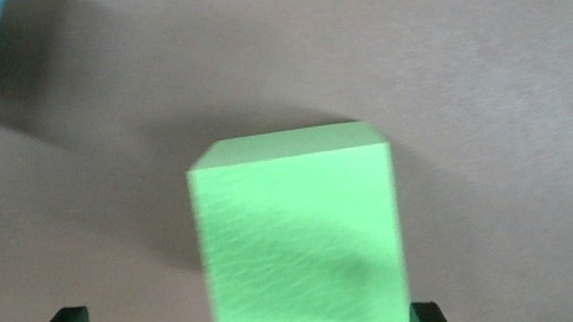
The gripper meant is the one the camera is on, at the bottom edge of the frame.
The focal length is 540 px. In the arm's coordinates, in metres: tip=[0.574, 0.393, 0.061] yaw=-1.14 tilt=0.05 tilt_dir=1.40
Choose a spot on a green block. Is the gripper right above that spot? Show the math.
Green block: at (299, 237)
Going straight down, the gripper lands at: (252, 308)
Gap right in the picture ≈ 0.014 m
Gap up in the picture ≈ 0.022 m
Picture right, in the arm's axes = (cos(yaw), sin(yaw)) = (cos(-1.14), sin(-1.14)) = (0.418, -0.909)
Picture up, in the arm's axes = (-sin(yaw), cos(yaw)) = (0.909, 0.418)
Move = gap right × picture right + gap up × picture up = 0.014 × (0.418, -0.909) + 0.022 × (0.909, 0.418) = (0.026, -0.004) m
Goal = tip + move = (0.574, 0.393) + (0.026, -0.004) = (0.600, 0.389) m
Distance to move = √(0.026² + (-0.004)²) = 0.026 m
Lined up (within 0.02 m)? 0.026 ≥ 0.02, so no
